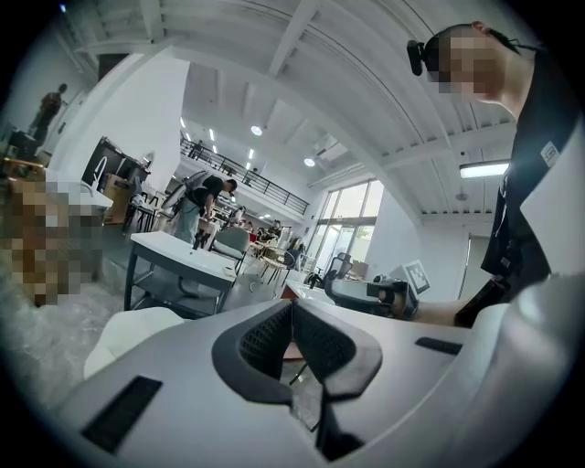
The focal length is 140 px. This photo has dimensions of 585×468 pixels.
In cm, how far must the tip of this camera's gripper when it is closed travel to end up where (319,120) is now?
199.0

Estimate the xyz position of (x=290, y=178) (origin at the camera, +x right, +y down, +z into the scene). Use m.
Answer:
(-0.064, -2.637, 6.650)

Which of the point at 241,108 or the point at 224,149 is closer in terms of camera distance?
the point at 241,108

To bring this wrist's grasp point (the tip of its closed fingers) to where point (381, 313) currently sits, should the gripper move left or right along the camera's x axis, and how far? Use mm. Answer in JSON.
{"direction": "right", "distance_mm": 141}

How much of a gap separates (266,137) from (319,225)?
4577 millimetres

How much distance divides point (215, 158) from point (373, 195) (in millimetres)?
6761

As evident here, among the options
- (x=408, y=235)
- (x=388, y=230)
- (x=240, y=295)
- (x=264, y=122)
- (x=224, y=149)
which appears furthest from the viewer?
(x=224, y=149)

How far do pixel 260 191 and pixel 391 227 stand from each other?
5.454 m

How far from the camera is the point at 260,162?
6042mm

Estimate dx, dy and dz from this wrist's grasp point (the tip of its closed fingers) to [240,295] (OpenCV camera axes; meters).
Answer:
(-0.649, 0.763, 1.493)

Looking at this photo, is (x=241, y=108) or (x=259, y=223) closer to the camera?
(x=241, y=108)

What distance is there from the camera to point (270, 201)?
6.493 m

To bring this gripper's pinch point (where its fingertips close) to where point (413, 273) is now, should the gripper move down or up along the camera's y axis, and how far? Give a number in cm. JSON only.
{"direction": "down", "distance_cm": 2.8}

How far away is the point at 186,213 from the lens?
1.610 metres

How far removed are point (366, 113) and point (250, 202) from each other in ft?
19.118

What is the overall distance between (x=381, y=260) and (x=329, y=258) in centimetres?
225.0

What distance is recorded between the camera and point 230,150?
18.006 ft

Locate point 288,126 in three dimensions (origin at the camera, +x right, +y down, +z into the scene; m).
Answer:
(-0.109, -3.712, 4.207)

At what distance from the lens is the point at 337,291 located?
19.8 centimetres

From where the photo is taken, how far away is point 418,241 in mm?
2525

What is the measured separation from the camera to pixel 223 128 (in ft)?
13.594

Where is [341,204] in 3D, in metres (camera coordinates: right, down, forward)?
(2.204, -1.201, 5.854)

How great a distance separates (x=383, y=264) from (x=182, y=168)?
8051mm

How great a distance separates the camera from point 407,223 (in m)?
2.893

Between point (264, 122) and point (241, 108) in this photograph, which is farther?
point (264, 122)

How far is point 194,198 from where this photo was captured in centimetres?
160.7

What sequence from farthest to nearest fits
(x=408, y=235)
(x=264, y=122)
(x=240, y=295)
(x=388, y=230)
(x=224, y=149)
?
(x=224, y=149), (x=264, y=122), (x=388, y=230), (x=408, y=235), (x=240, y=295)
